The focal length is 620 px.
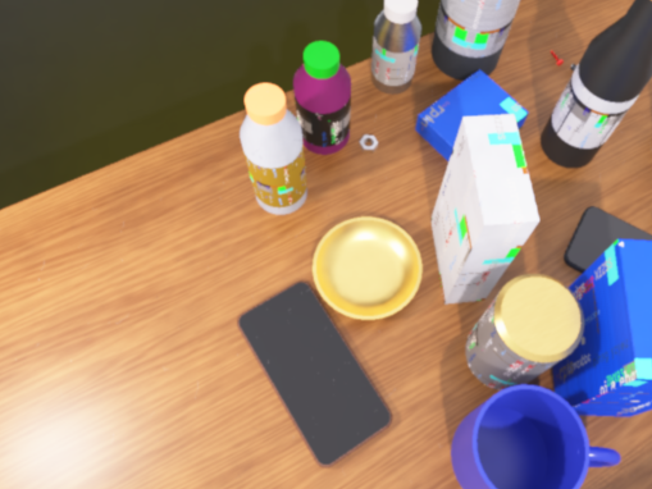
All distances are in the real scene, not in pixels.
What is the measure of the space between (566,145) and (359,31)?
2.095 ft

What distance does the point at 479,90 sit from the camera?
0.623 metres

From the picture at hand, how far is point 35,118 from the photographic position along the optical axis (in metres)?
0.959

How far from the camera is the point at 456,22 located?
1.947ft

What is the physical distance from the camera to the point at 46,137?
3.293ft

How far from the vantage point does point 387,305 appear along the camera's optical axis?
0.557 meters

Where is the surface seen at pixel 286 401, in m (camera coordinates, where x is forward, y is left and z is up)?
(0.529, 0.031, -0.130)

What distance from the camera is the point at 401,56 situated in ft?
1.971

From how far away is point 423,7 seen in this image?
1.153 meters

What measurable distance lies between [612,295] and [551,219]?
0.625 ft

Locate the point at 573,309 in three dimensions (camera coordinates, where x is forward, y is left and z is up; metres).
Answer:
(0.435, -0.179, -0.047)

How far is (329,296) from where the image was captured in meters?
0.557

